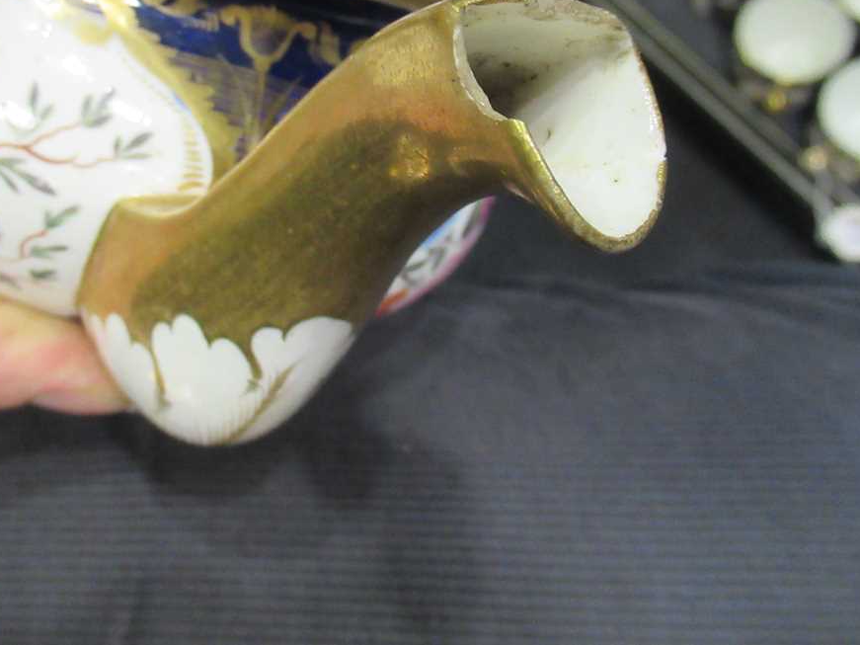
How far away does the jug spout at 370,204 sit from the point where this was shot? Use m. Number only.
0.216
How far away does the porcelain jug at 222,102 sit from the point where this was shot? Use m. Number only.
0.251
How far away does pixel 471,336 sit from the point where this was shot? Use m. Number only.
0.356
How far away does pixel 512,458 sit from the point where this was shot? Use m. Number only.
0.322
